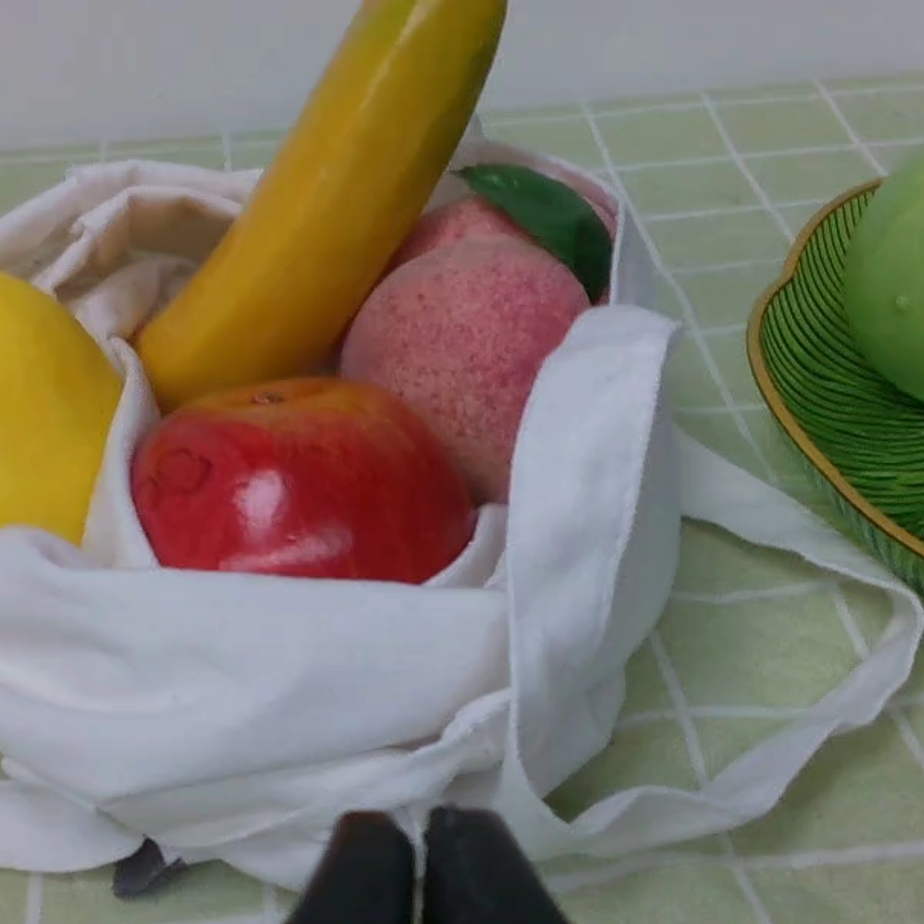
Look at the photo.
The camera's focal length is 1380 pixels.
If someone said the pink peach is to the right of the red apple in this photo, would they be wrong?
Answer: No.
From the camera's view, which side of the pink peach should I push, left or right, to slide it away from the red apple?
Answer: Left.
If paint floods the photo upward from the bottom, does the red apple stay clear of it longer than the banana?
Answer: No.
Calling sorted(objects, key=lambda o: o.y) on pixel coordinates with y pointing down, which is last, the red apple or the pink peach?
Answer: The red apple.
